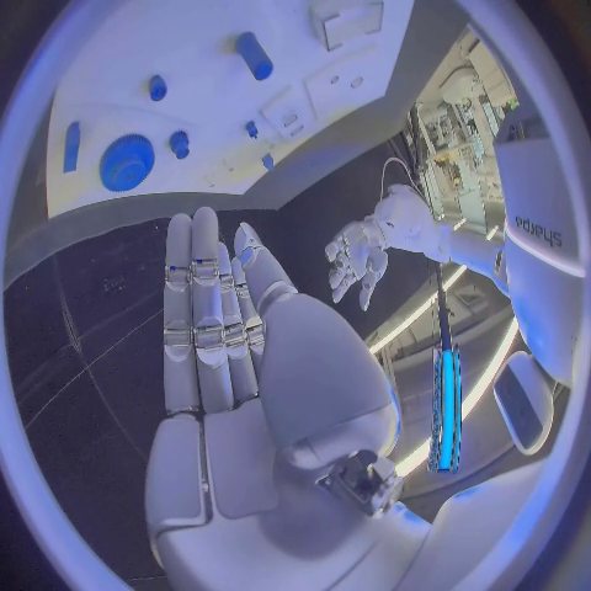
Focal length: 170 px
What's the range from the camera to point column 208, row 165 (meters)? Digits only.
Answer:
0.213
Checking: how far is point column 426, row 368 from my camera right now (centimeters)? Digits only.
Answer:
223.3
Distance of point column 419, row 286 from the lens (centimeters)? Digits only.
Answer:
134.8
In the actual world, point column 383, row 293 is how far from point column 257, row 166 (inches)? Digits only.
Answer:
50.9
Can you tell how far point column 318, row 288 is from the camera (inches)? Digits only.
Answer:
42.2
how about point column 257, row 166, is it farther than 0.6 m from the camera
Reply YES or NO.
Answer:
NO.
